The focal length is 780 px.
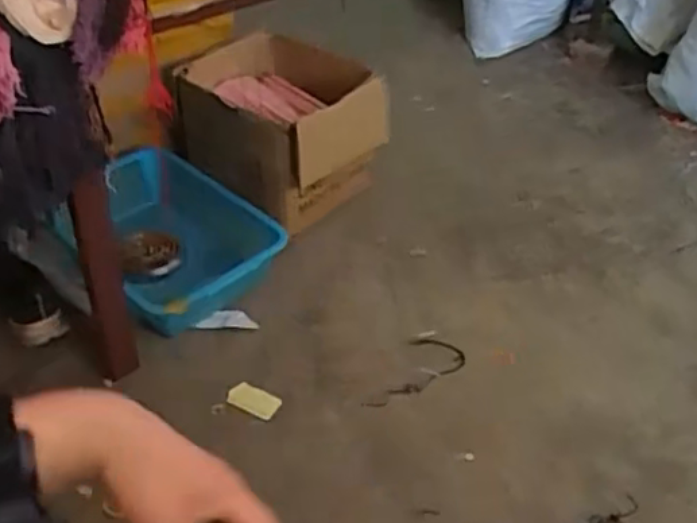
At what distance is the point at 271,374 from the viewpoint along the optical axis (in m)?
1.36

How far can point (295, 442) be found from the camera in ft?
4.33

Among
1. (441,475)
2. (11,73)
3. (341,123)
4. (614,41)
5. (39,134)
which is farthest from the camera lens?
(614,41)

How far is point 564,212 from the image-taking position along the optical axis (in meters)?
1.68

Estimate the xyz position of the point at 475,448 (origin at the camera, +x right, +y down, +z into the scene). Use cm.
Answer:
(20.8, 29.8, 127.8)

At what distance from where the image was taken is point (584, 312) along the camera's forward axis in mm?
1491

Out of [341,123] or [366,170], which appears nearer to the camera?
[341,123]

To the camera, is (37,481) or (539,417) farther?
(539,417)

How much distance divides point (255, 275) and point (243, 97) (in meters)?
0.42

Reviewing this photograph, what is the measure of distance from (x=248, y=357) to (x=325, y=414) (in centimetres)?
17.1

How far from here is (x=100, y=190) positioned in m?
1.16

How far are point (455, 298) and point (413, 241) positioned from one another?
0.519ft

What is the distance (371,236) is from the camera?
5.143ft

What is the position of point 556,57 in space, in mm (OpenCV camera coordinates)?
(642, -629, 2310)

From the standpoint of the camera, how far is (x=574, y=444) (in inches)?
49.94

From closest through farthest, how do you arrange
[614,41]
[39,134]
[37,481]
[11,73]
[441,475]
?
[37,481]
[11,73]
[39,134]
[441,475]
[614,41]

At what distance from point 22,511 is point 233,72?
4.361 ft

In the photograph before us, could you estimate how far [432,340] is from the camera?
1.42 meters

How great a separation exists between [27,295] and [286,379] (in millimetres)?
482

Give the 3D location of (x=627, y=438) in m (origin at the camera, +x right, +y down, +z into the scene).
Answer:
(0.457, 0.286, 1.275)

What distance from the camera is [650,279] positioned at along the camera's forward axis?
155.6 centimetres

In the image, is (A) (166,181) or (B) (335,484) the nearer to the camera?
(B) (335,484)

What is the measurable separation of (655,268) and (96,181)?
1.10m
